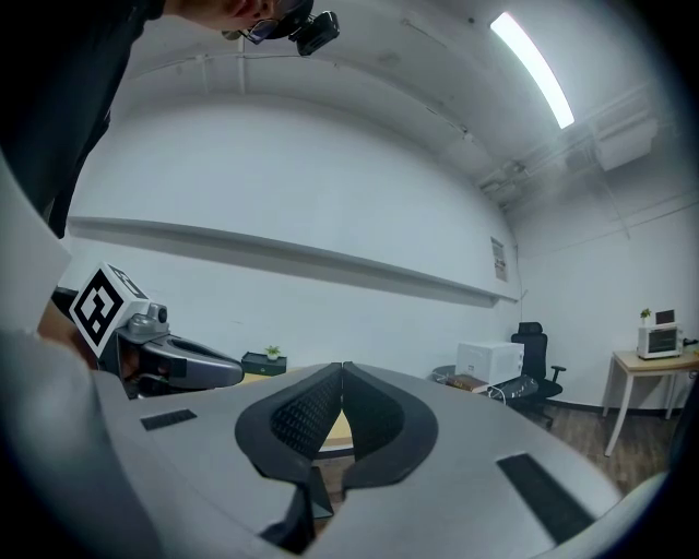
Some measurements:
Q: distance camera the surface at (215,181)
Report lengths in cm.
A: Approximately 77.2 cm.
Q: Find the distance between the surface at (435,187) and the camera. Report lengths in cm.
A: Approximately 145.5 cm.
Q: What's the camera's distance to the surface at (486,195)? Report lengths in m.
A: Approximately 1.944 m.
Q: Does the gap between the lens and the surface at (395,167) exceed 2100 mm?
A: No.
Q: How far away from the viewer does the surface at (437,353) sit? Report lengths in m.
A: Approximately 1.287 m.
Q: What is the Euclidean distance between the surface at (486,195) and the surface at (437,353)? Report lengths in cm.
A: Approximately 242.8 cm.
